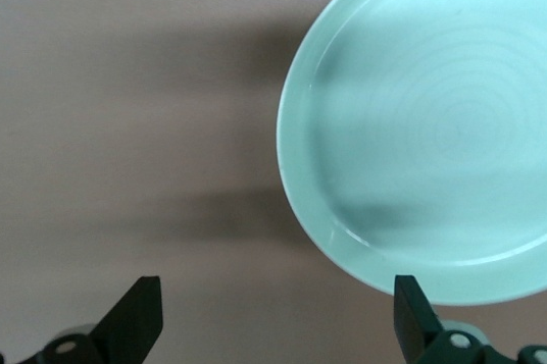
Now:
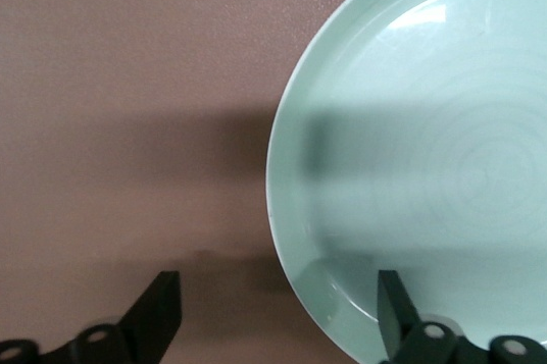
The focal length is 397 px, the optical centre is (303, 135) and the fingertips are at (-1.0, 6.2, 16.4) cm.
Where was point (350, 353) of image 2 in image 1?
[345, 270]
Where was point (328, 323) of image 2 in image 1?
[326, 247]
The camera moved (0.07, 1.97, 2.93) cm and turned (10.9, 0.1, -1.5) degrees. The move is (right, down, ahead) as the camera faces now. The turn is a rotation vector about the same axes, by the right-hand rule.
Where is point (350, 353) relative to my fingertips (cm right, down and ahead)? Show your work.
Match in image 1: (345, 270)
Lens distortion: small
Corrected for the turn = (345, 270) rotated by (-10.9, -0.1, 1.5) degrees = (343, 362)
Parallax in y = 362 - 353 = 9 px, too small to triangulate
Estimated depth: about 16.6 cm
Right of the camera = (x - centre x) * depth / focal length = (350 - 303) * 16.6 / 397 = 2.0 cm
Down from the camera = (y - centre y) * depth / focal length = (353 - 135) * 16.6 / 397 = 9.1 cm
From the fingertips = (right, down, depth) - fingertips = (2.0, 9.1, 16.6) - (-1.0, 6.2, 16.4) = (3.0, 2.9, 0.2) cm
Between the fingers? no
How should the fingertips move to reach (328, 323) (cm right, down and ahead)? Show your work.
Match in image 1: (326, 247)
Lens distortion: small, but the shift is too small to rely on once the turn is undone
Estimated depth: about 16.4 cm
Right of the camera = (x - centre x) * depth / focal length = (328 - 303) * 16.4 / 397 = 1.0 cm
Down from the camera = (y - centre y) * depth / focal length = (323 - 135) * 16.4 / 397 = 7.8 cm
From the fingertips = (right, down, depth) - fingertips = (1.0, 7.8, 16.4) - (-1.0, 6.2, 16.4) = (2.0, 1.6, 0.0) cm
Between the fingers? maybe
